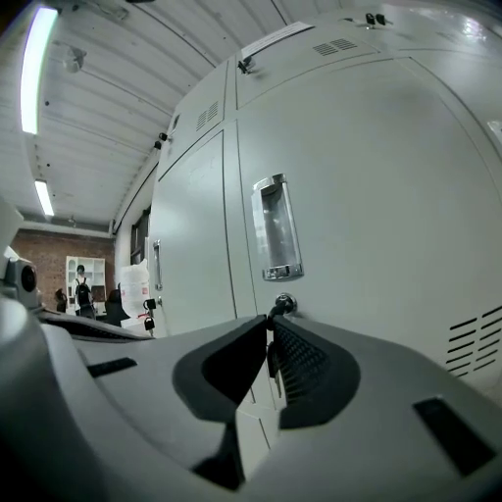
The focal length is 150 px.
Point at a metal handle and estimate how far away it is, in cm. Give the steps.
Position in the image: (276, 230)
Endpoints: (256, 231), (295, 224)
Size in pixels = √((295 - 256)² + (231 - 224)²) = 40 px
Physical size ≈ 4.2 cm
Distance = focal length × physical size / size in pixels = 150 × 4.2 / 40 = 15.8 cm
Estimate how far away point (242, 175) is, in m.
0.176
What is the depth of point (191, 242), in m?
0.218
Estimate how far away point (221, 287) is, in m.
0.178
